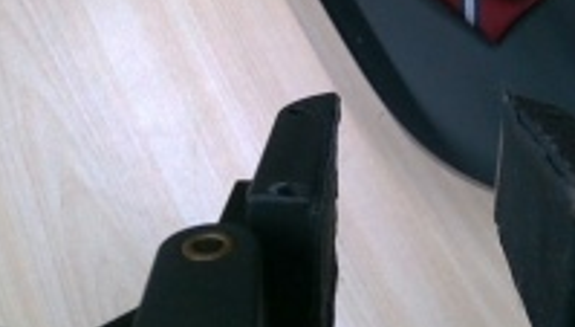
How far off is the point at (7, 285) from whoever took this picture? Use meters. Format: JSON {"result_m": 0.267}
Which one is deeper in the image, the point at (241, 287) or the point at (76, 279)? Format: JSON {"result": "point at (76, 279)"}
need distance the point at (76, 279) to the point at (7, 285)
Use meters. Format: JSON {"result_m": 0.030}
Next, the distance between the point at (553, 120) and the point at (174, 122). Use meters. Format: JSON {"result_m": 0.189}
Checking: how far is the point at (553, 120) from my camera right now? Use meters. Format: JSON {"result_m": 0.087}
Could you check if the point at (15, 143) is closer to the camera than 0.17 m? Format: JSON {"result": false}
